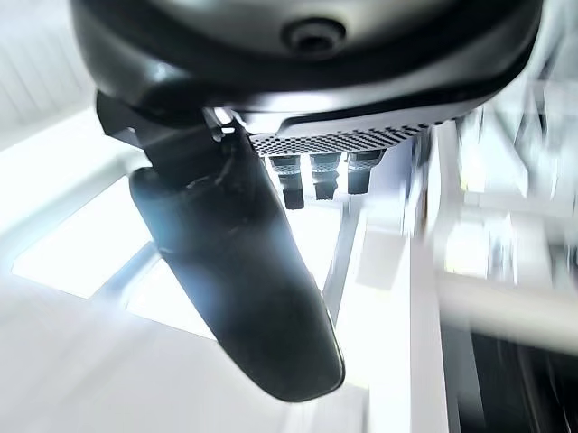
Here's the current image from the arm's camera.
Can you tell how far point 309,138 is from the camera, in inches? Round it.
3
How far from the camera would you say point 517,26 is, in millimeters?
41
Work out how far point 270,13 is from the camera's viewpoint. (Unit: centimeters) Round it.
4
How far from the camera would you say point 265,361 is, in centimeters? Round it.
8
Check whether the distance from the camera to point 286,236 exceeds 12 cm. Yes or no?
no
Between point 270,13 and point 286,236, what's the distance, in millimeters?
46
